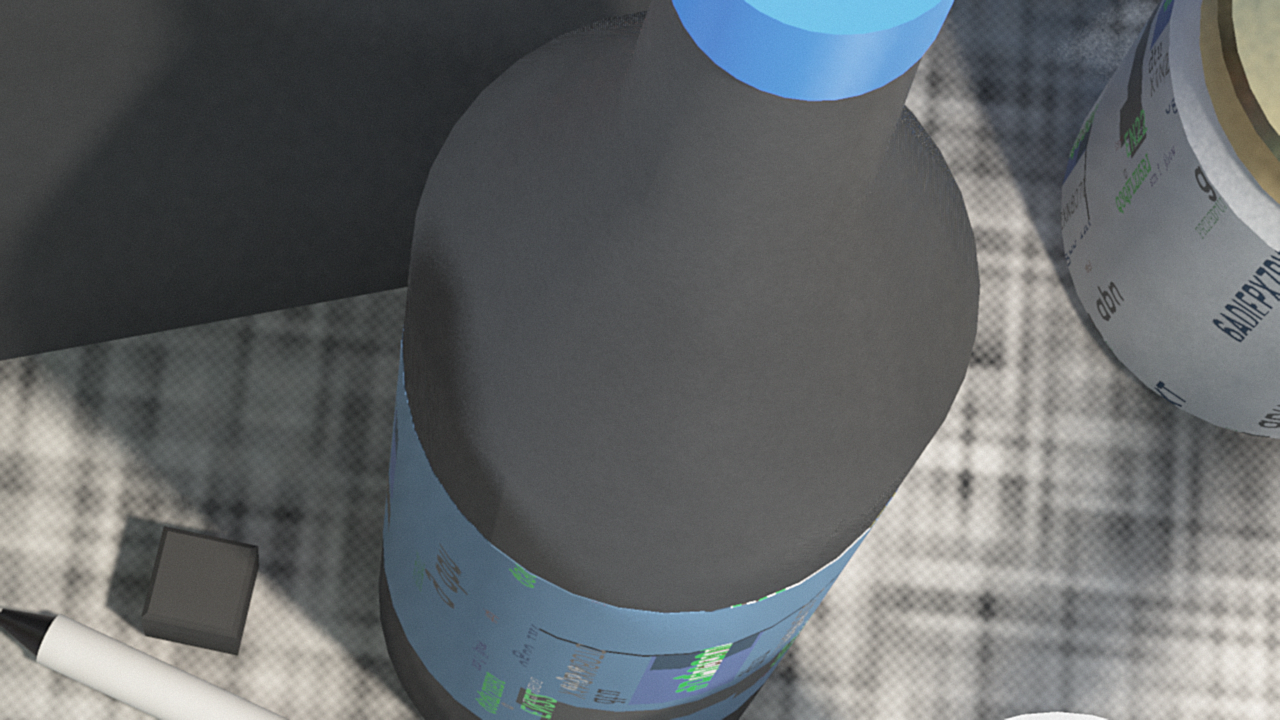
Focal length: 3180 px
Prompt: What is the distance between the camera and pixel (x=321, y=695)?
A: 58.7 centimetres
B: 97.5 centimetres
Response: A

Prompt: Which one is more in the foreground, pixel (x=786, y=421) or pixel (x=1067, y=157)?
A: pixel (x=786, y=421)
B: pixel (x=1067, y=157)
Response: A

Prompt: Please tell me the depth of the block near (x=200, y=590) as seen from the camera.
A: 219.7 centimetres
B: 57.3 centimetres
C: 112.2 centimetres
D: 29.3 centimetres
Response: B

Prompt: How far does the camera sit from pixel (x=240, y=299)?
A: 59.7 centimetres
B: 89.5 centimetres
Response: A

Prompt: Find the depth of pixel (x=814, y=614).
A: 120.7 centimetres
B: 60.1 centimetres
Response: B

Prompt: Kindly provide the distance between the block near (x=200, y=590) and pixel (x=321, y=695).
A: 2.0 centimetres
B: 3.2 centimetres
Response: B

